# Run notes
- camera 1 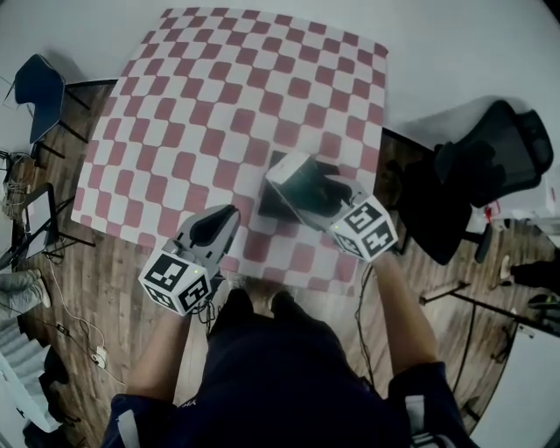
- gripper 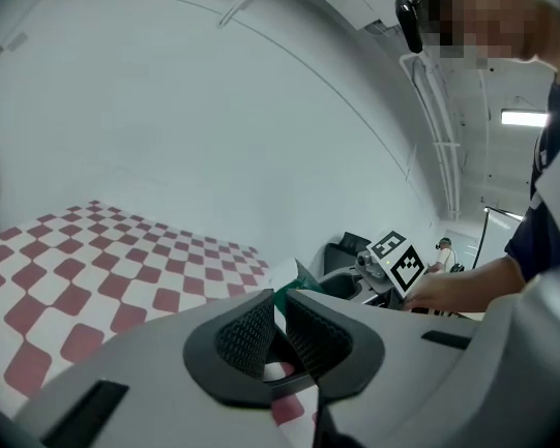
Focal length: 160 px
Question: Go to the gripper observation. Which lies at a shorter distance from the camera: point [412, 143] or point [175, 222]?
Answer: Point [175, 222].

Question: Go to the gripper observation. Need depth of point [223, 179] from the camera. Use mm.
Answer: Roughly 822 mm.

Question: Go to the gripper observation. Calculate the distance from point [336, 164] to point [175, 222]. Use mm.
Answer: Roughly 1169 mm.

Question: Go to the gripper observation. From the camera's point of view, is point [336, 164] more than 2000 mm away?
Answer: No.

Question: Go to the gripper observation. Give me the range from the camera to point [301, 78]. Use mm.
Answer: Roughly 817 mm.

